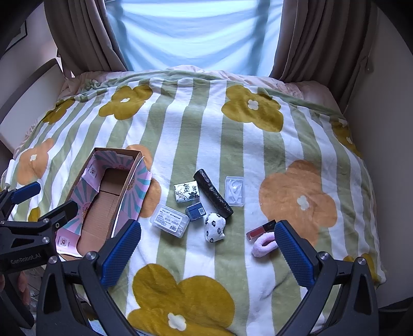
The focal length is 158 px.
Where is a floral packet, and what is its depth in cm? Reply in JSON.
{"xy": [187, 191], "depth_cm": 40.5}
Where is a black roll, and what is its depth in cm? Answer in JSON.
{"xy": [213, 192], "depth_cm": 40.2}
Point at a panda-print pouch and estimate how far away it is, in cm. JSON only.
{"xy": [215, 227], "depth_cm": 34.9}
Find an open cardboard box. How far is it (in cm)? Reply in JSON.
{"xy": [103, 204], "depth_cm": 38.5}
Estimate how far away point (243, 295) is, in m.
0.25
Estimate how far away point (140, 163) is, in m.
0.38
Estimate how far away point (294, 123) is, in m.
0.50
